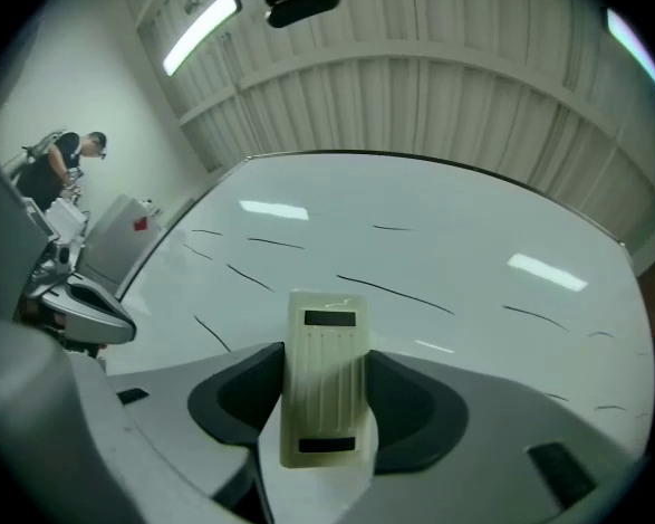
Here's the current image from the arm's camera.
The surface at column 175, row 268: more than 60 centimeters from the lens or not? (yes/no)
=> No.
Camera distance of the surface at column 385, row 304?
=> 15.5 centimeters.
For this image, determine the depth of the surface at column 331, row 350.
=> 10.0 centimeters.
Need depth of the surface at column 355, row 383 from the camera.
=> 9.4 centimeters.
